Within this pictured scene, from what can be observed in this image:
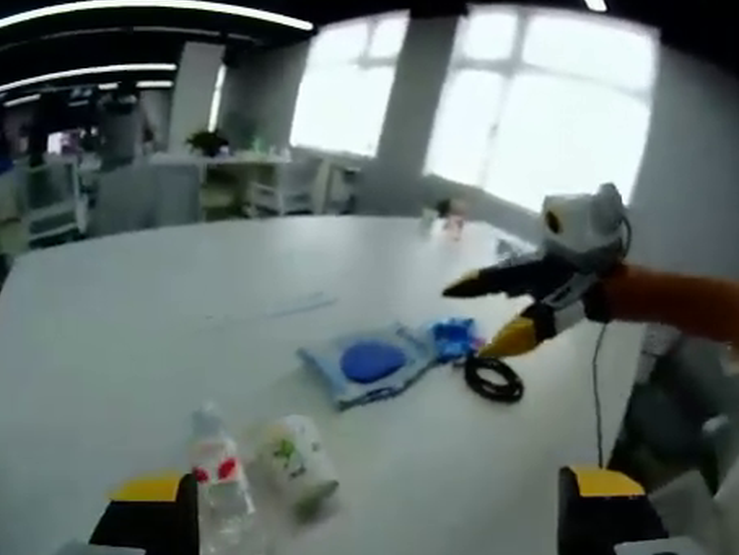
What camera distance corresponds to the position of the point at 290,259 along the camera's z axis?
85.5 centimetres

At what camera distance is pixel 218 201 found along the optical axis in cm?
448.6

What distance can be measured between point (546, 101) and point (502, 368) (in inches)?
96.32

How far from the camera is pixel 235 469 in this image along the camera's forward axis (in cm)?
24.5

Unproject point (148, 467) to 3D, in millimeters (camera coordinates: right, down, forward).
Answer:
(-230, 186, 262)

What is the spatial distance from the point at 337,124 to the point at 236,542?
4.047 meters

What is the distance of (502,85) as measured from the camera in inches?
93.11

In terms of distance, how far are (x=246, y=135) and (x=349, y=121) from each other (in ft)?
7.763

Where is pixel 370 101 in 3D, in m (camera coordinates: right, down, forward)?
(0.010, -1.883, 3.351)

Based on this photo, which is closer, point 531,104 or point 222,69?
point 531,104

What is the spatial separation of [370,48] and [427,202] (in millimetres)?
1988

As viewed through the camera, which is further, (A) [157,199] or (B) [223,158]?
(B) [223,158]

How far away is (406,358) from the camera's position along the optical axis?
0.534 meters

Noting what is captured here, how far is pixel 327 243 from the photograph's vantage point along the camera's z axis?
3.385 ft

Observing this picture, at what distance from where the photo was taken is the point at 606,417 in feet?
1.628

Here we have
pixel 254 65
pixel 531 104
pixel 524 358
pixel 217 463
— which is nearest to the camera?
pixel 217 463

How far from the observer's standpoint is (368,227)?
1.310 metres

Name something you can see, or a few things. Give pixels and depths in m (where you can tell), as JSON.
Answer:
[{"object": "white paper cup", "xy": [297, 466], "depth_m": 0.263}, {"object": "clear plastic bottle", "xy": [225, 500]}, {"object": "smaller bright blue bag", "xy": [451, 336], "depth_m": 0.624}, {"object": "white table", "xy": [108, 350], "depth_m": 0.400}, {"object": "pale blue packet", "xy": [373, 367], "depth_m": 0.491}, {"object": "coiled black cable", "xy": [494, 375]}]
